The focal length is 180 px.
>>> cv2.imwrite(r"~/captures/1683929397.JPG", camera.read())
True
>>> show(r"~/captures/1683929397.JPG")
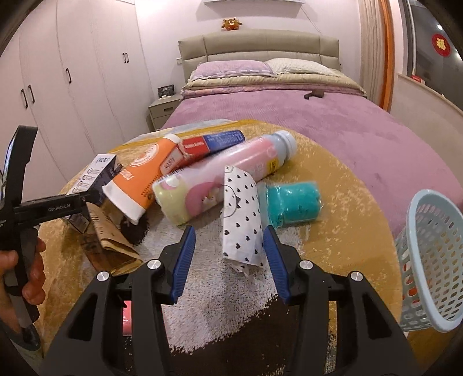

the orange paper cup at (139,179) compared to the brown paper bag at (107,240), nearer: The brown paper bag.
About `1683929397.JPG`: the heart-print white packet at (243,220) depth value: 122 millimetres.
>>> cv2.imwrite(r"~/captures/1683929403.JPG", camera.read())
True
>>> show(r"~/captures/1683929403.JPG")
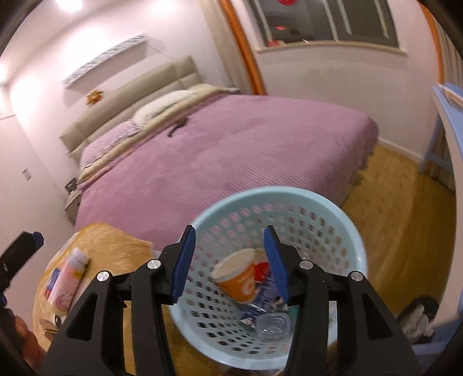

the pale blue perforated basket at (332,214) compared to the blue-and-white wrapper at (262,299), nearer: The pale blue perforated basket.
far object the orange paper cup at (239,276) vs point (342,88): Point (342,88).
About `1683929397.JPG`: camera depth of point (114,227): 158 millimetres.
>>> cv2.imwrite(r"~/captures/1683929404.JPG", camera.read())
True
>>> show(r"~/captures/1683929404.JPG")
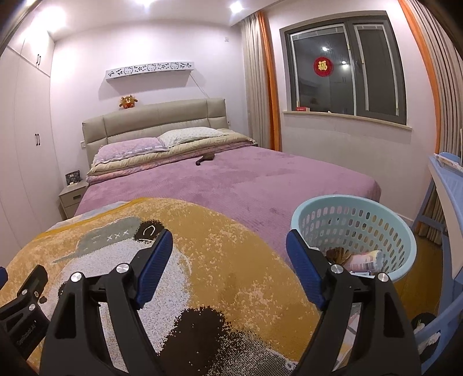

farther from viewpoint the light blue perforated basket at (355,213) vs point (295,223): The light blue perforated basket at (355,213).
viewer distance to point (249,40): 1982 millimetres.
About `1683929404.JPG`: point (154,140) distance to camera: 1532 millimetres.
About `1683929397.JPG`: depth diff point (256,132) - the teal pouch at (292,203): 127 millimetres.
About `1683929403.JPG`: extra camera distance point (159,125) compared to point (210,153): 600 millimetres.
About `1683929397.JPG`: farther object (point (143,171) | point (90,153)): Point (90,153).
